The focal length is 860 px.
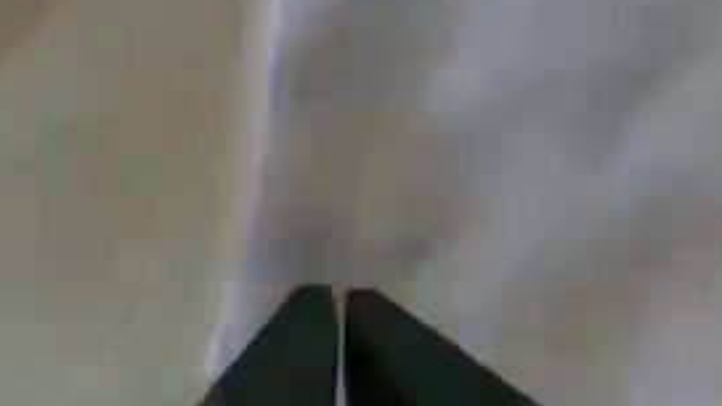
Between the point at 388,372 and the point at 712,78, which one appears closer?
the point at 388,372

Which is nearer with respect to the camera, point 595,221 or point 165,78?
point 165,78

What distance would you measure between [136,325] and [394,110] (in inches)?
1.98

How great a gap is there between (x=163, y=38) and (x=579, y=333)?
84 mm

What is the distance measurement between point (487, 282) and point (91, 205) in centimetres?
6.3

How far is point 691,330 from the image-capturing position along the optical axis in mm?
155

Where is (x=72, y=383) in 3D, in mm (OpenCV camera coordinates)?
(-44, 27, 126)

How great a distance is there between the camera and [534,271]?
0.471ft

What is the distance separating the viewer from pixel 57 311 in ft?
0.402

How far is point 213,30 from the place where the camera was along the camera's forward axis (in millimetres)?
119

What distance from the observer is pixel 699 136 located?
0.476 ft

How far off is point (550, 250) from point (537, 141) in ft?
0.060

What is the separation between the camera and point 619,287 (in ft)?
0.489

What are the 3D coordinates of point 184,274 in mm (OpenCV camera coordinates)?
(-27, 11, 127)

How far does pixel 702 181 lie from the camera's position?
5.81 inches

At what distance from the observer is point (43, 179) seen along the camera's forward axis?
117mm

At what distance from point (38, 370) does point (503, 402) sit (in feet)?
0.254

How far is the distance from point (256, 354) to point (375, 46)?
0.192 ft

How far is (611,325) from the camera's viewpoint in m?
0.151

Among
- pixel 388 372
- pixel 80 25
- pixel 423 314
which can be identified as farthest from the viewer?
pixel 423 314

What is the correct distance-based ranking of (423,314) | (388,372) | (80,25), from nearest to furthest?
1. (388,372)
2. (80,25)
3. (423,314)

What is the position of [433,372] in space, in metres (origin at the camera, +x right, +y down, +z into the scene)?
(0.006, 0.016, 0.081)

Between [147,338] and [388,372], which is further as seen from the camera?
[147,338]
